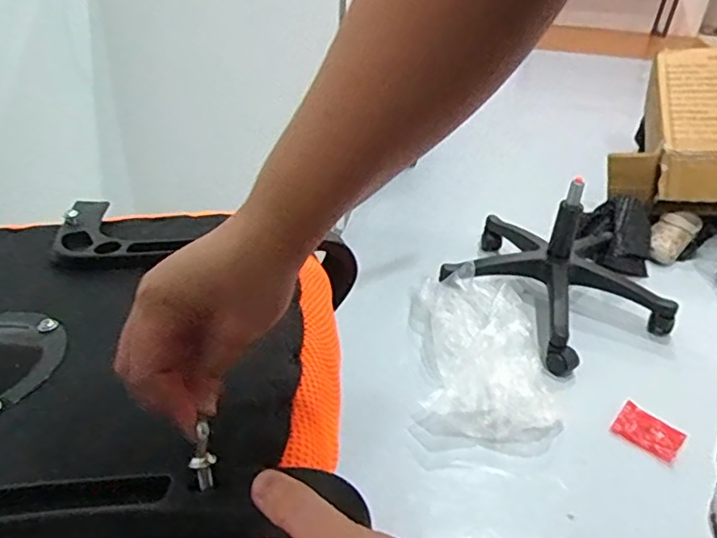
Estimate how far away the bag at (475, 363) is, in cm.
112.6
